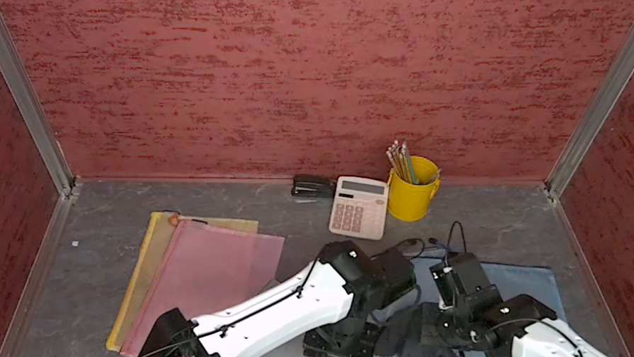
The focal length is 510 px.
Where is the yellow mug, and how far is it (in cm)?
(409, 200), 112.3 cm
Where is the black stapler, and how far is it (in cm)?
(305, 188), 120.4 cm
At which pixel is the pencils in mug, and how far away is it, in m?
(399, 156), 1.056 m
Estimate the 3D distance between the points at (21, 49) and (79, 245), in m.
0.406
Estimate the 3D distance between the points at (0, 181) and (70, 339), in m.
0.336
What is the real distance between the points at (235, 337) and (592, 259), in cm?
95.5
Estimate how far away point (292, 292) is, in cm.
56.3
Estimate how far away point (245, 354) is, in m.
0.524
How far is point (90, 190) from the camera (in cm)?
120.8
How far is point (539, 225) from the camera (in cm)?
117.7
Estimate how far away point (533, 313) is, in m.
0.598
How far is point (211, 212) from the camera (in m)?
1.179
